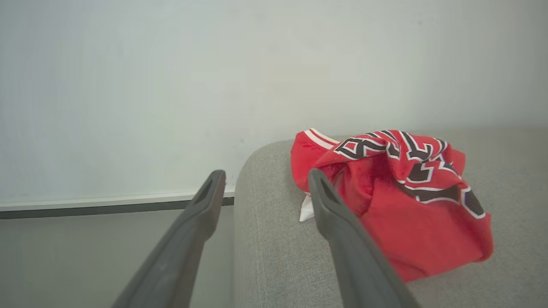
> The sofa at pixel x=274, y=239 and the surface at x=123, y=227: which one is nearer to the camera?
sofa at pixel x=274, y=239
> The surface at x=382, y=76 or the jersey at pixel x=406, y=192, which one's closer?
jersey at pixel x=406, y=192
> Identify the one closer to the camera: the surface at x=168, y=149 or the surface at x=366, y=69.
surface at x=366, y=69
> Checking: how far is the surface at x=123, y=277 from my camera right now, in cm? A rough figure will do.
51
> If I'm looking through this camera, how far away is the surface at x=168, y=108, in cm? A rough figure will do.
49
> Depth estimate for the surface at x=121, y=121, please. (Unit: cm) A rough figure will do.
50
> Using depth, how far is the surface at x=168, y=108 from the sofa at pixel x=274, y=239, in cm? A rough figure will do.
42
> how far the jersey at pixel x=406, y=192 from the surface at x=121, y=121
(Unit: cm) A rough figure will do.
60
